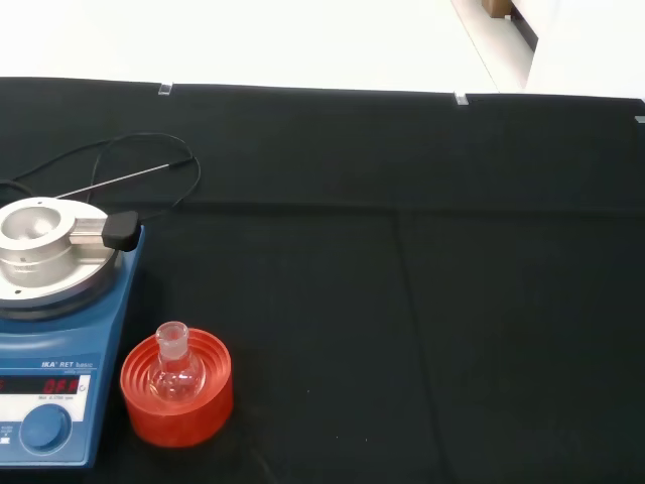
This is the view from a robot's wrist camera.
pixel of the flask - (x=175, y=370)
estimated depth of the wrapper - No wrapper visible
